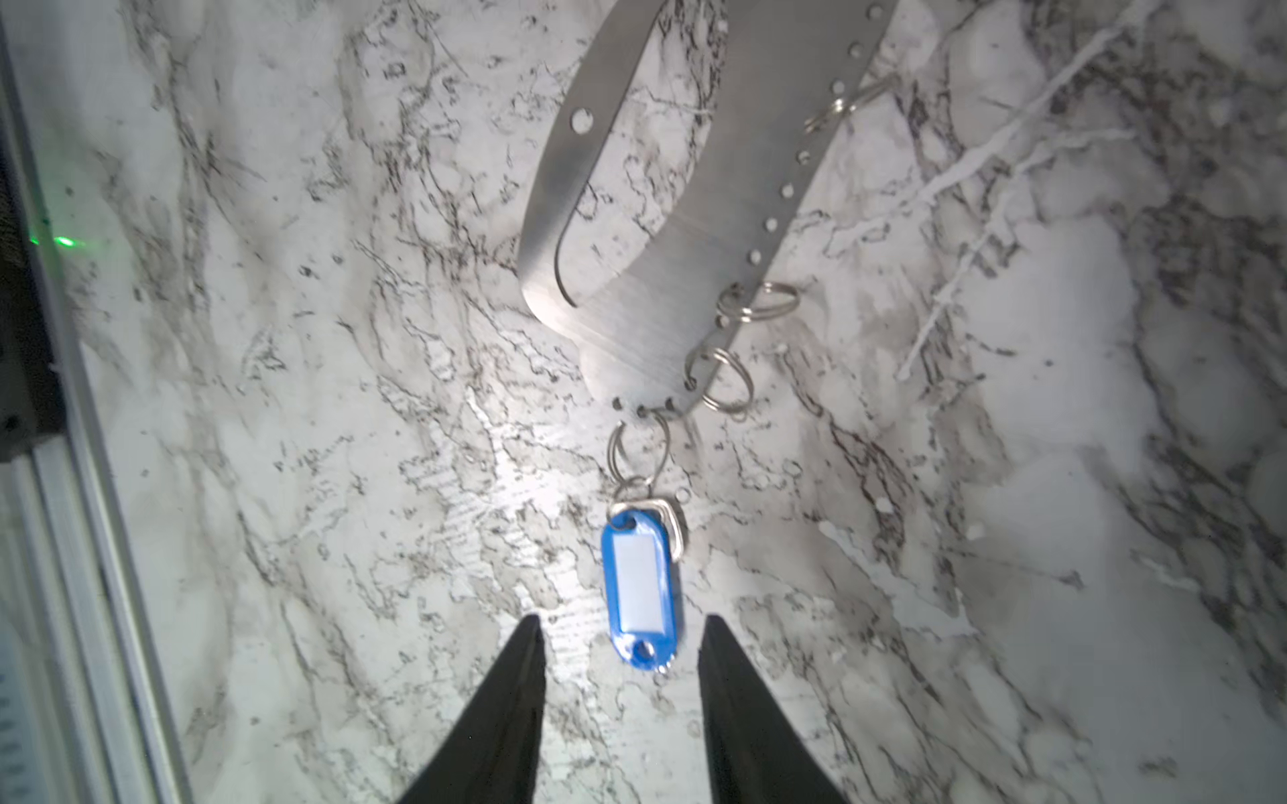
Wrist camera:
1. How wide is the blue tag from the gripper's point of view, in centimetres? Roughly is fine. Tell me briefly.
Something like 2 cm.
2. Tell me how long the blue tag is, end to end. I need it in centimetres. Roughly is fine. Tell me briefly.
It's 5 cm long.
